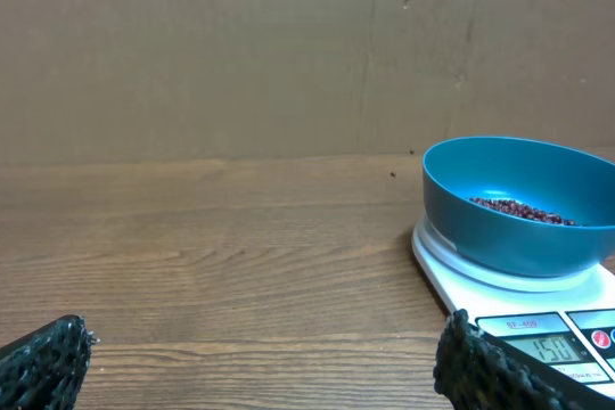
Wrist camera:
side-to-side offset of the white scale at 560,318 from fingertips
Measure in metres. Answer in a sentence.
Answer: The lateral shift required before the jaws line up with the white scale at 560,318 is 0.224 m right.
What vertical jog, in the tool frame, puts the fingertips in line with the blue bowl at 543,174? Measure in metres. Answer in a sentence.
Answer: The up/down move of the end effector in its own frame that lines it up with the blue bowl at 543,174 is 0.062 m down.
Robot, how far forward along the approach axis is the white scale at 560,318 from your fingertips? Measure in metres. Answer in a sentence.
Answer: Looking down the gripper's axis, the fingertips are behind the white scale at 560,318 by 0.145 m.
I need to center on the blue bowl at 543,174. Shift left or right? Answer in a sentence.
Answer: For alignment with the blue bowl at 543,174, the direction of travel is right.
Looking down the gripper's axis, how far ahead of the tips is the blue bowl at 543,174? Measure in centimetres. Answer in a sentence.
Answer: The approach depth from the fingertips to the blue bowl at 543,174 is about 27.6 cm.
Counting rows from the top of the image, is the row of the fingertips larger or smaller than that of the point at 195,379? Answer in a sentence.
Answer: The row number is smaller for the fingertips.
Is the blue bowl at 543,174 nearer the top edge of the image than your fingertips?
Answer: Yes.
